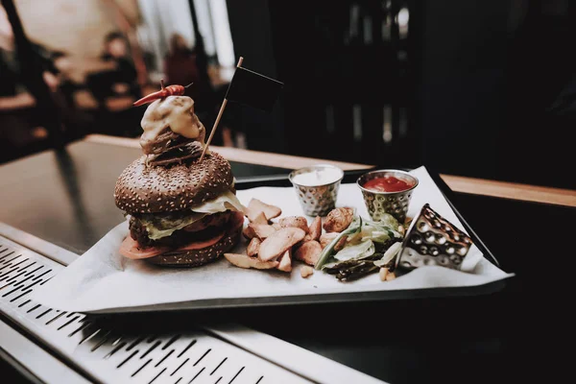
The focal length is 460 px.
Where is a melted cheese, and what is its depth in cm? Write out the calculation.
Pixel: (172, 119)
Endpoints: (141, 121), (198, 119)
Apparent span = √((198 − 141)² + (121 − 119)²) = 57 px
Real span ≈ 5.2 cm
Depth = focal length × real span ÷ apparent span = 460 × 5.2 ÷ 57 = 42.0 cm
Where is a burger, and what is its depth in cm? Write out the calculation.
Pixel: (178, 192)
Endpoints: (168, 96), (185, 265)
Apparent span = √((185 − 168)² + (265 − 96)²) = 170 px
Real span ≈ 15.8 cm
Depth = focal length × real span ÷ apparent span = 460 × 15.8 ÷ 170 = 42.8 cm
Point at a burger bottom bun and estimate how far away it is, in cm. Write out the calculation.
Pixel: (198, 253)
Endpoints: (146, 260), (239, 239)
Apparent span = √((239 − 146)² + (260 − 239)²) = 95 px
Real span ≈ 8.8 cm
Depth = focal length × real span ÷ apparent span = 460 × 8.8 ÷ 95 = 42.6 cm
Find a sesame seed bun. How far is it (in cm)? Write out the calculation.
Pixel: (172, 184)
Endpoints: (114, 194), (231, 175)
Apparent span = √((231 − 114)² + (194 − 175)²) = 119 px
Real span ≈ 11.0 cm
Depth = focal length × real span ÷ apparent span = 460 × 11.0 ÷ 119 = 42.5 cm
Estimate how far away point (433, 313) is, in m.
0.347
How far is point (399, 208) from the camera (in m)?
0.462
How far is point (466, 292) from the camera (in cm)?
35.1
